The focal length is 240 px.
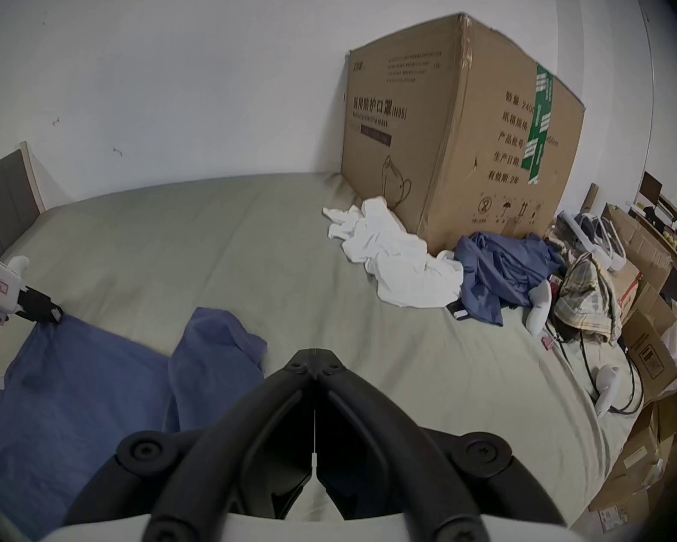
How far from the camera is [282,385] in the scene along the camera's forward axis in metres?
0.081

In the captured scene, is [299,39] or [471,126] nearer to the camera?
[471,126]

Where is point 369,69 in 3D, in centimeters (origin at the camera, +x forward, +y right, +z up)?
(54.4, 10.6, 58.0)

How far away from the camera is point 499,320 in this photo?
0.380 meters

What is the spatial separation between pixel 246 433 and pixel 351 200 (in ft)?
2.346

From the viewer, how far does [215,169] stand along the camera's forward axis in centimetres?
80.1

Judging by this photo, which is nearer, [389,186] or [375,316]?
[375,316]

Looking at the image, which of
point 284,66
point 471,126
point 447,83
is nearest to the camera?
point 447,83

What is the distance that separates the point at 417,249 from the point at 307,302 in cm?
22.3

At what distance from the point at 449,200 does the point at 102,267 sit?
0.736 m

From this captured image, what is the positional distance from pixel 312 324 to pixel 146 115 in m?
0.944

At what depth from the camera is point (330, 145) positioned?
2.877 ft

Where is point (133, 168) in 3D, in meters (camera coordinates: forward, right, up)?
(0.673, -0.810, 0.398)

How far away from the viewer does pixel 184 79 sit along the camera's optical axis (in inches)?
21.50

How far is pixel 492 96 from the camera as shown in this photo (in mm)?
298

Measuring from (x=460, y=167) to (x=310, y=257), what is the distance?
1.090 feet

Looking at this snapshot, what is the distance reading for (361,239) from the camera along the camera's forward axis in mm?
498

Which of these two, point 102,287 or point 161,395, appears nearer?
point 161,395

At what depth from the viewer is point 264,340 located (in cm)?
31.6

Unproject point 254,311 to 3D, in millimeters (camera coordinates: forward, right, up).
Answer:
(353, -127, -62)

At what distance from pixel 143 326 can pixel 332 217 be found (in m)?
0.476

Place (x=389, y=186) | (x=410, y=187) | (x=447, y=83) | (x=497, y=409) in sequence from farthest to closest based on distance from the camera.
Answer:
(x=389, y=186), (x=410, y=187), (x=447, y=83), (x=497, y=409)

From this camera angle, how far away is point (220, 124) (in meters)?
0.700
